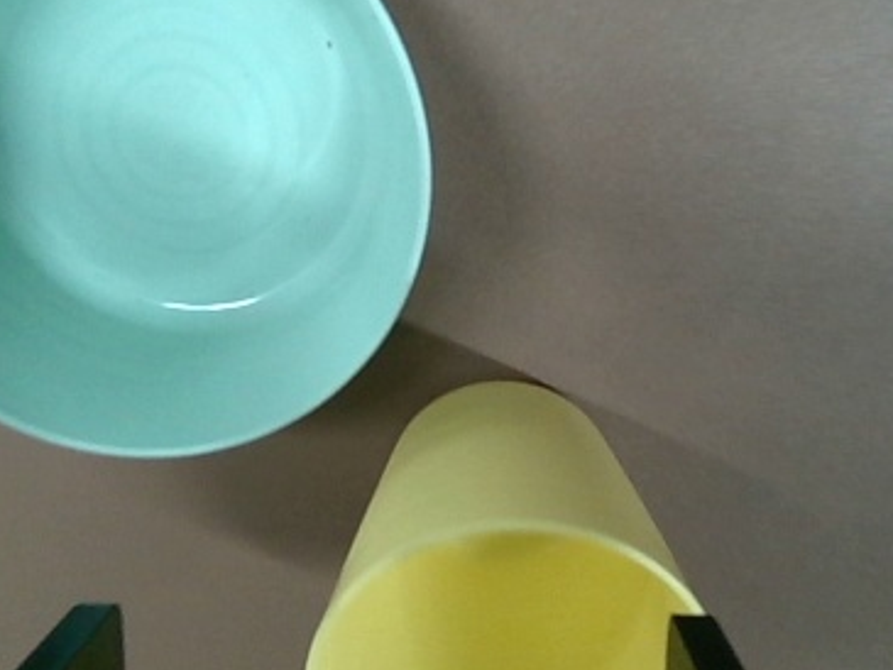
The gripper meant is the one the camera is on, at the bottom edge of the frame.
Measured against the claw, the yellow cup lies right.
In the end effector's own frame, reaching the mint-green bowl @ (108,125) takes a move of 69 mm left, 99 mm up and 61 mm forward.
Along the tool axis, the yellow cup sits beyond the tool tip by 52 mm.
